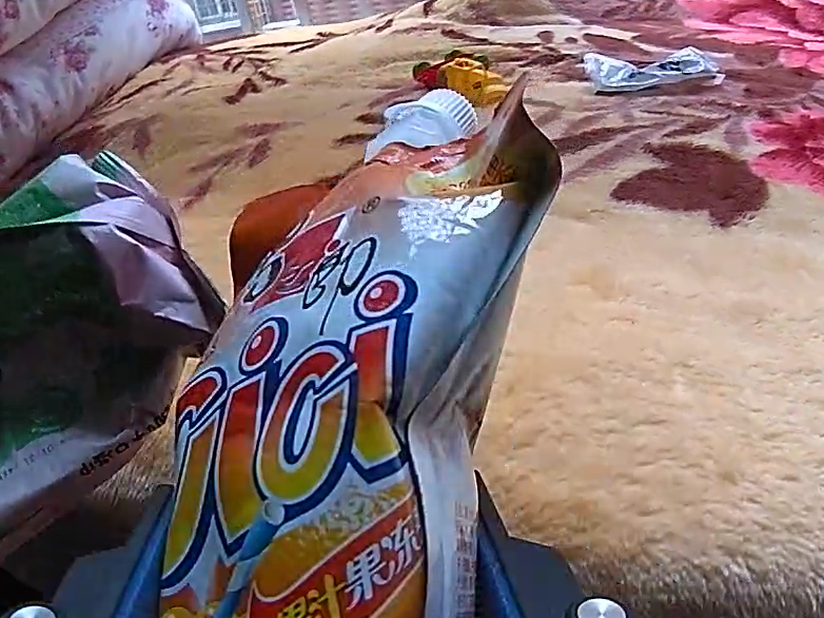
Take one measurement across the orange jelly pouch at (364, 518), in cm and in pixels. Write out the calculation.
Physical size ≈ 4.8 cm
Opposite edges: (171, 489), (475, 536)
Apparent size = sqrt((475 - 171)^2 + (536 - 489)^2) = 308 px
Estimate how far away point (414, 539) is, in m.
0.084
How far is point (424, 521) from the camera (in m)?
0.085
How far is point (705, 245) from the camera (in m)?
0.295
